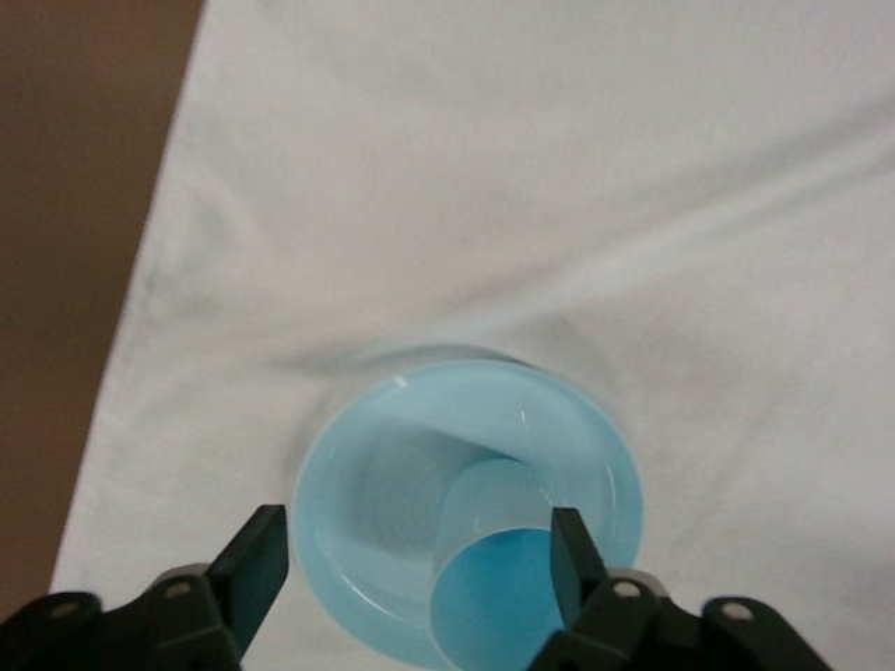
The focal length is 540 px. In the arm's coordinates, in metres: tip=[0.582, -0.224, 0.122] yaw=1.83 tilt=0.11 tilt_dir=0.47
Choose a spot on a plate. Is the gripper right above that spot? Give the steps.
Plate: pixel (350, 517)
Going straight down, the gripper lands at: (426, 414)
Offset right in the picture ≈ -0.044 m
Offset up in the picture ≈ -0.059 m
Picture right, in the arm's axes = (cos(yaw), sin(yaw)) = (cos(1.83), sin(1.83)) = (-0.256, 0.967)
Picture up, in the arm's axes = (-sin(yaw), cos(yaw)) = (-0.967, -0.256)
Move = offset right * picture right + offset up * picture up = -0.044 * (-0.256, 0.967) + (-0.059) * (-0.967, -0.256) = (0.068, -0.027) m
New position = tip + move = (0.582, -0.224) + (0.068, -0.027) = (0.650, -0.251) m
Length of the move = sqrt(0.068^2 + (-0.027)^2) = 0.073 m
Lined up (within 0.02 m)? 0.073 >= 0.02, so no
